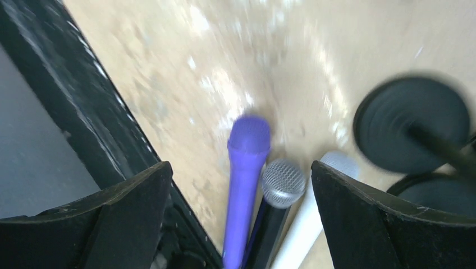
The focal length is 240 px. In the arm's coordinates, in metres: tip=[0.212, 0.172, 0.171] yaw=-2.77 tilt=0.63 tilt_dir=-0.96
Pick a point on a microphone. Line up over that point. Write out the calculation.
Microphone: pixel (250, 135)
Where the gripper would land: (258, 141)
Error right in the picture ≈ -0.010 m
Error up in the picture ≈ 0.006 m
Picture right, in the arm's axes = (cos(yaw), sin(yaw)) = (cos(-2.77), sin(-2.77)) = (-0.932, -0.363)
Picture up, in the arm's axes = (-sin(yaw), cos(yaw)) = (0.363, -0.932)
Move = error right * picture right + error up * picture up = -0.010 * (-0.932, -0.363) + 0.006 * (0.363, -0.932) = (0.011, -0.002) m
Goal = tip + move = (0.212, 0.172) + (0.011, -0.002) = (0.223, 0.170) m
Length of the move = sqrt(0.011^2 + (-0.002)^2) = 0.011 m
Lined up already (within 0.02 m)? 0.011 < 0.02, so yes
